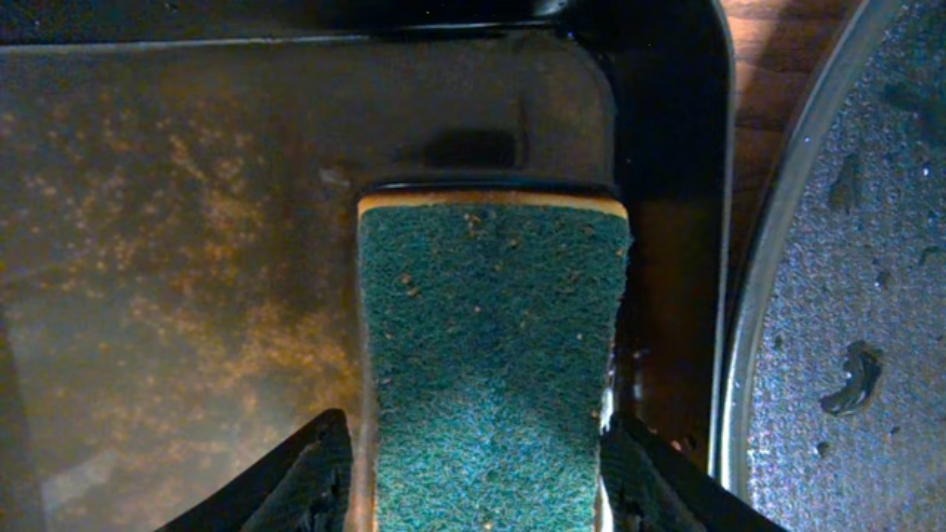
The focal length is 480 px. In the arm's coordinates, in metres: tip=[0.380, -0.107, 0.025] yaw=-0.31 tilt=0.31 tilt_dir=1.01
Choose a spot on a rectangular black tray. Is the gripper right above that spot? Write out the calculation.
Rectangular black tray: at (176, 222)
Going straight down, the gripper lands at: (471, 437)
Gap right in the picture: about -0.068 m
Gap up in the picture: about 0.040 m
Picture right, in the arm's axes = (cos(yaw), sin(yaw)) = (cos(-0.31), sin(-0.31)) = (0.952, -0.305)
Picture up, in the arm's axes = (-sin(yaw), cos(yaw)) = (0.305, 0.952)
Move = gap right * picture right + gap up * picture up = -0.068 * (0.952, -0.305) + 0.040 * (0.305, 0.952) = (-0.053, 0.059) m
New position = tip + move = (0.380, -0.107) + (-0.053, 0.059) = (0.327, -0.048) m
Length of the move = sqrt((-0.053)^2 + 0.059^2) = 0.079 m
Lined up (within 0.02 m)? 0.079 >= 0.02, so no
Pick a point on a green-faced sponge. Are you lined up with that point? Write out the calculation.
Green-faced sponge: at (488, 355)
Going straight down, the gripper lands at: (471, 437)
Gap right in the picture: about 0.003 m
Gap up in the picture: about 0.018 m
Picture right, in the arm's axes = (cos(yaw), sin(yaw)) = (cos(-0.31), sin(-0.31)) = (0.952, -0.305)
Picture up, in the arm's axes = (-sin(yaw), cos(yaw)) = (0.305, 0.952)
Move = gap right * picture right + gap up * picture up = 0.003 * (0.952, -0.305) + 0.018 * (0.305, 0.952) = (0.008, 0.016) m
New position = tip + move = (0.380, -0.107) + (0.008, 0.016) = (0.388, -0.091) m
Length of the move = sqrt(0.008^2 + 0.016^2) = 0.018 m
Lined up (within 0.02 m)? 0.018 < 0.02, so yes
